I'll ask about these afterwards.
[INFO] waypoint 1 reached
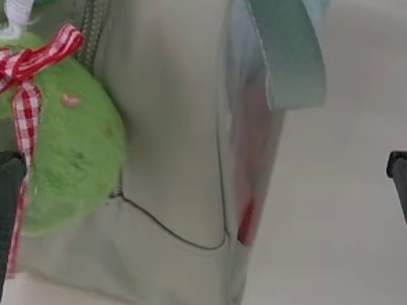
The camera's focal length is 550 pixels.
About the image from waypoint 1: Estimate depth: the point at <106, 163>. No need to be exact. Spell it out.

thirteen centimetres

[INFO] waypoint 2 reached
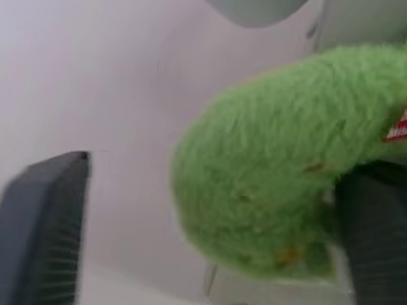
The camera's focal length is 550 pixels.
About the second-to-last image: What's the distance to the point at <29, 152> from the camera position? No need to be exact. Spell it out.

twelve centimetres

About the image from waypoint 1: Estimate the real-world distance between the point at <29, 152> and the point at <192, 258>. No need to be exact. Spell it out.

seven centimetres

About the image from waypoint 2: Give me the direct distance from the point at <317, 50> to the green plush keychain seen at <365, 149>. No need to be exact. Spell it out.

three centimetres

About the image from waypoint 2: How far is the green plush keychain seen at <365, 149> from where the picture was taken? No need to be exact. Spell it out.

nine centimetres

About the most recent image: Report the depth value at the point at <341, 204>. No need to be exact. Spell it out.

ten centimetres

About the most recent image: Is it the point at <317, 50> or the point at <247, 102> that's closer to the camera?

the point at <247, 102>

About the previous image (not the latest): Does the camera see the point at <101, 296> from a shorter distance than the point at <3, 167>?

no

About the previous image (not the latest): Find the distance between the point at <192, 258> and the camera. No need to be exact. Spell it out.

seventeen centimetres

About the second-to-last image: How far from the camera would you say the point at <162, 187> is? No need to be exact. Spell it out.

fifteen centimetres

